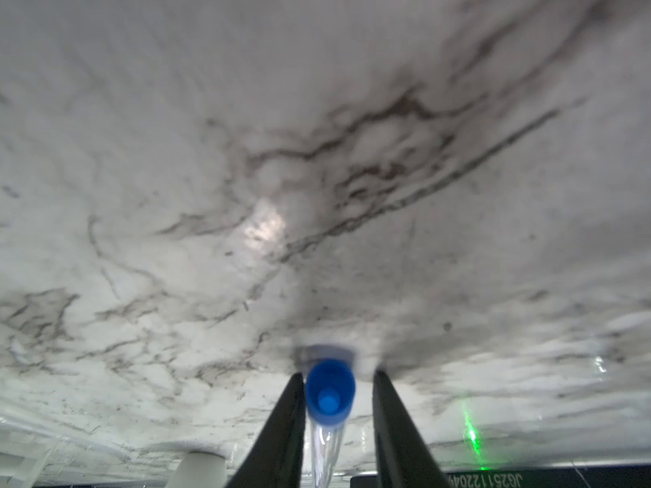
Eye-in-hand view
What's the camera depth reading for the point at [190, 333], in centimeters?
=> About 8.5 centimeters.
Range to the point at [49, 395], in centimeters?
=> 13.8 centimeters from the camera.
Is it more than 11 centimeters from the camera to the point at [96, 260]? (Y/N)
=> N
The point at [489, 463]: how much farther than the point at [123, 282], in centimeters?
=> 9.1 centimeters.
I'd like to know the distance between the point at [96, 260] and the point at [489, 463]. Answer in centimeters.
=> It comes to 21.3 centimeters.
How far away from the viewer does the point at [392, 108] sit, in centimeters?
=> 3.7 centimeters or so.
